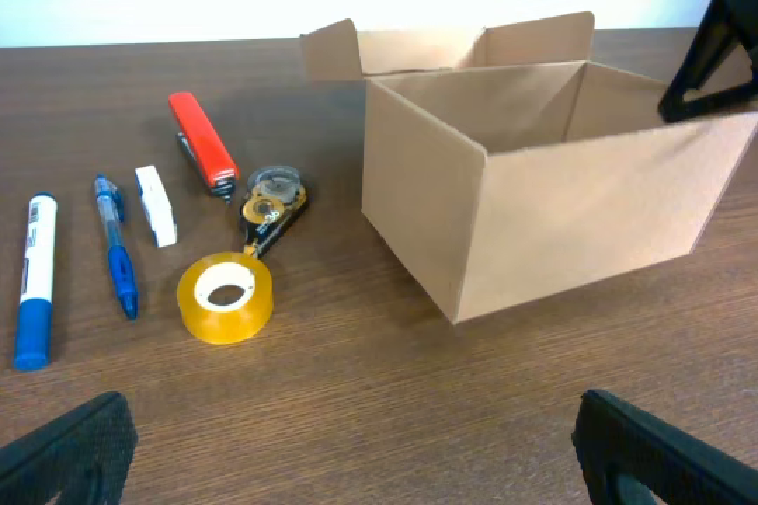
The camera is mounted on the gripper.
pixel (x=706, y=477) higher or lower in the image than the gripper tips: lower
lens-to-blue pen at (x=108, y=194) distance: 32 centimetres
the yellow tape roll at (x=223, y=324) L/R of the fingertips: left
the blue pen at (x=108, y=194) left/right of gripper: left
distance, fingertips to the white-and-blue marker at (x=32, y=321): 23 centimetres
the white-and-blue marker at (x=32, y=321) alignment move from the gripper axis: 17 centimetres to the left and 7 centimetres down
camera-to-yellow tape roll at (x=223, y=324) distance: 25 centimetres
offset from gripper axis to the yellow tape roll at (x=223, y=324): 7 centimetres to the left and 7 centimetres down
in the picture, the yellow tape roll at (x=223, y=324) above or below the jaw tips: above
